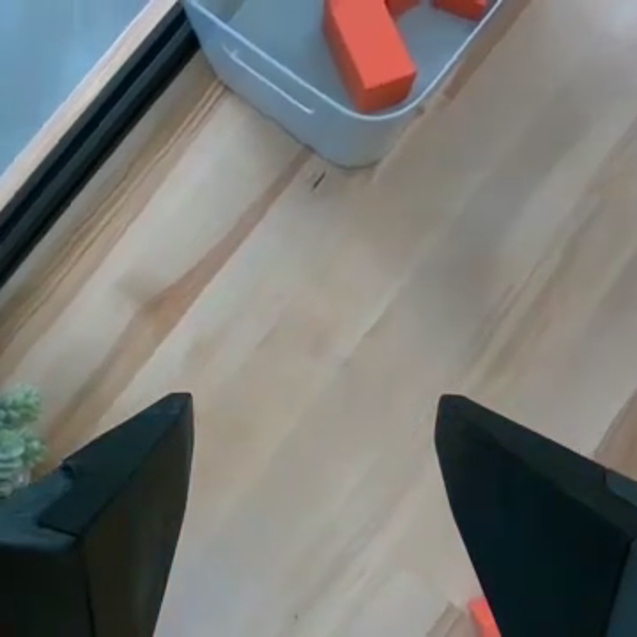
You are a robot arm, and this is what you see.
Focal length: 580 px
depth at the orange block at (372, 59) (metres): 0.30
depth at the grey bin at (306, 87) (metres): 0.26
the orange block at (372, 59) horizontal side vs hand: right
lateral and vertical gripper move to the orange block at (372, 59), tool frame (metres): right 0.04; up 0.08
